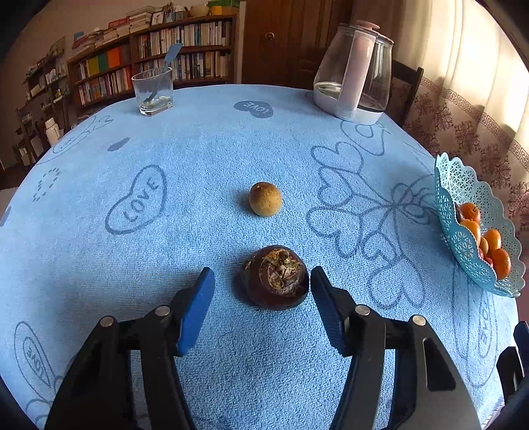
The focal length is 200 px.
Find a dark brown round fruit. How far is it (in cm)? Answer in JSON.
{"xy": [274, 277], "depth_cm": 10.9}
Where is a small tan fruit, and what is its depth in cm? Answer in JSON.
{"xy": [265, 196], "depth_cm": 14.9}
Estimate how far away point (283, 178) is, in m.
0.192
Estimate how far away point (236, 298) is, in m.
0.120
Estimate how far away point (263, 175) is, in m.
0.191
